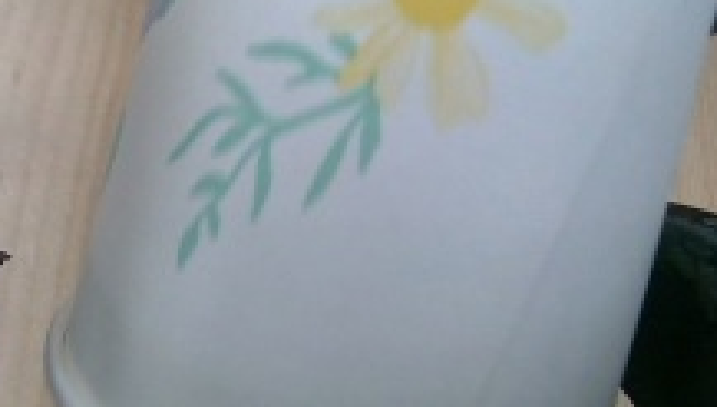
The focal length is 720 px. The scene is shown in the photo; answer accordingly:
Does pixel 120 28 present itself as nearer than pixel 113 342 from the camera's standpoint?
No

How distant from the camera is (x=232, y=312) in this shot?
0.203ft

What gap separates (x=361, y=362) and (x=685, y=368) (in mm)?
47

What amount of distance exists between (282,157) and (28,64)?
13.7 cm

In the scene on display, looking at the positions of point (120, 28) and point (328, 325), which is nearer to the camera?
point (328, 325)

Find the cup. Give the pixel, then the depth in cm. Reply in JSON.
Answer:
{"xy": [401, 206], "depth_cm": 6.1}

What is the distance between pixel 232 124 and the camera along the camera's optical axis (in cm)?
6.1

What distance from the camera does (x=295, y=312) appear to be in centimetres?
6.1

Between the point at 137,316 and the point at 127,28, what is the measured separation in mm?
132

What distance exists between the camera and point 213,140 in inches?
2.42

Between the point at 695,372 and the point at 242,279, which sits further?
the point at 695,372

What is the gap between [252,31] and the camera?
6.0 cm

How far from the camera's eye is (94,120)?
0.171 meters

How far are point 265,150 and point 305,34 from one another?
0.010m

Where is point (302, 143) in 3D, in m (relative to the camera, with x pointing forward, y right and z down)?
(0.060, -0.005, -0.005)

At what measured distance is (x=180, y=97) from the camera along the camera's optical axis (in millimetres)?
63

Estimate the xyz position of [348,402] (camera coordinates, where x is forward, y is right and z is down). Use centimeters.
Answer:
(6.2, -0.1, 1.7)

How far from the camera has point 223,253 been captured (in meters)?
0.062
